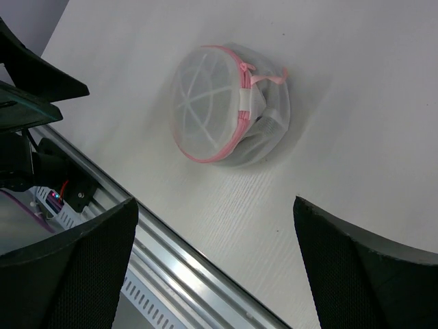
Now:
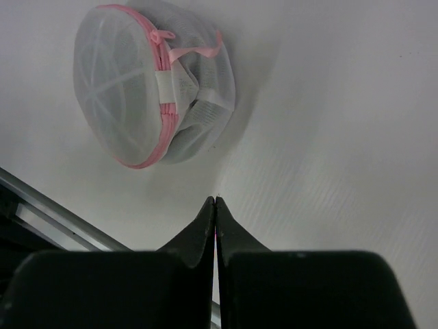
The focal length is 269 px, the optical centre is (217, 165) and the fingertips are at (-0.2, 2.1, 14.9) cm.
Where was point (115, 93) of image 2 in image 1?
[205, 102]
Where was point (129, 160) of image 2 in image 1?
[200, 154]
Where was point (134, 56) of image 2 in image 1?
[225, 78]
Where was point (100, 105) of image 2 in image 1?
[191, 111]
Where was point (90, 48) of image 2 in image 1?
[192, 71]
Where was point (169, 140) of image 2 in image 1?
[239, 139]
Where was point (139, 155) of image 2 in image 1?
[211, 150]
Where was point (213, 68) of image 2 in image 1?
[277, 94]
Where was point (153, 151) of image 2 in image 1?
[224, 147]
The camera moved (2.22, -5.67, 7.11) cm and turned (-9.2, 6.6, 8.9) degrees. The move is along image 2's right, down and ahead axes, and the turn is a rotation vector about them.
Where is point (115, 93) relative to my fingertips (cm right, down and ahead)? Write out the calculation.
Same point in image 1: (205, 102)
Lens distortion: small
Corrected for the turn = (205, 102) rotated by (9.2, -6.6, -8.9) degrees = (158, 58)
Parallax in x = 158 - 115 = 43 px
Pixels from centre = 158 - 217 = -59 px
Depth = (focal length × move right - pixels from centre × move ahead) / parallax = (269 × 2.22 - (-59) × 7.11) / 43 = (597.18 - (-419.49)) / 43 = 1016.67 / 43 = 23.6 cm
Right of the camera = (x - centre x) × depth / focal length = (115 - 217) × 23.6 / 269 = -8.9 cm
Down from the camera = (y - centre y) × depth / focal length = (93 - 165) × 23.6 / 269 = -6.3 cm
From the fingertips = (right, down, depth) - fingertips = (-8.9, -6.3, 23.6) - (-0.2, 2.1, 14.9) = (-8.7, -8.4, 8.7) cm
Would closing now pinch that exact spot? no
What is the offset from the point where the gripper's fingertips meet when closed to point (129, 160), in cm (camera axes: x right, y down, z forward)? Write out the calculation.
Same point in image 1: (200, 154)
Lens distortion: small
Corrected for the turn = (200, 154) rotated by (9.2, -6.6, -8.9) degrees = (163, 115)
Parallax in y = 115 - 160 = -45 px
Pixels from centre = 115 - 165 = -50 px
Depth = (focal length × move down - pixels from centre × move ahead) / parallax = (269 × (-5.67) - (-50) × 7.11) / (-45) = (-1525.23 - (-355.5)) / (-45) = -1169.73 / (-45) = 26.0 cm
Right of the camera = (x - centre x) × depth / focal length = (129 - 217) × 26.0 / 269 = -8.5 cm
Down from the camera = (y - centre y) × depth / focal length = (160 - 165) × 26.0 / 269 = -0.5 cm
From the fingertips = (right, down, depth) - fingertips = (-8.5, -0.5, 26.0) - (-0.2, 2.1, 14.9) = (-8.3, -2.6, 11.1) cm
Would closing now pinch that exact spot? no
